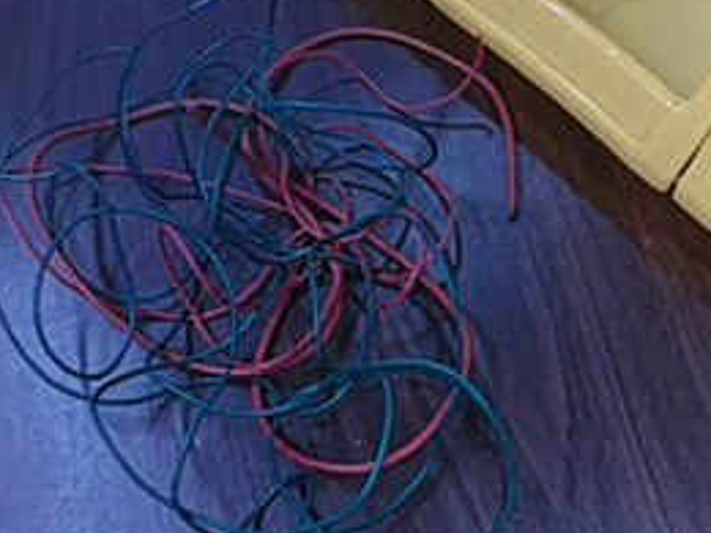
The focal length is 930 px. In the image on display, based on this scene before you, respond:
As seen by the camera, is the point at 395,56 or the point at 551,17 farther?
the point at 395,56

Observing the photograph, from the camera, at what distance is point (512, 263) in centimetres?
31.5

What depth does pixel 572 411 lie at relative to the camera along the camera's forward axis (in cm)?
29.1

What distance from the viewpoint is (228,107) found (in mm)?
354

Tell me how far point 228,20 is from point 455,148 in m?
0.115

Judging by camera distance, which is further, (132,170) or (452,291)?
(132,170)

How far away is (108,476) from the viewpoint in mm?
303

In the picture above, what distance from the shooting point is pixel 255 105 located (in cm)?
35.2

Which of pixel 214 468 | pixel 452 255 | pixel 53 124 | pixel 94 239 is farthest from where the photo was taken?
pixel 53 124

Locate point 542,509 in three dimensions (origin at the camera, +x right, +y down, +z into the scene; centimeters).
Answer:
(5.6, 7.6, 27.9)

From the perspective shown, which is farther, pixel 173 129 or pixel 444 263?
pixel 173 129

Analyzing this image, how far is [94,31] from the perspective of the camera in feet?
1.260

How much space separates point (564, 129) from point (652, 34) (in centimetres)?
5.7

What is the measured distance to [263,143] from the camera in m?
0.346

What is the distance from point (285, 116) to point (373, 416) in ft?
0.399

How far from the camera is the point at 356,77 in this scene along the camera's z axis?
356mm

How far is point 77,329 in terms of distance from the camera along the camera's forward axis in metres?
0.327

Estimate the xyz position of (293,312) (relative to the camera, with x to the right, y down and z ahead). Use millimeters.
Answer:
(-21, 16, 318)

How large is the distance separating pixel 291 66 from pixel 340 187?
0.200 ft

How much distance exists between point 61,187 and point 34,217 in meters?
0.016

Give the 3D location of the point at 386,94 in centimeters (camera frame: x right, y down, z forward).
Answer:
(1.2, -6.6, 35.1)

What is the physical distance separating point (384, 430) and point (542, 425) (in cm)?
5.0

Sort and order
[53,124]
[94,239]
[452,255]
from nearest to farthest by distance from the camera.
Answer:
[452,255] < [94,239] < [53,124]
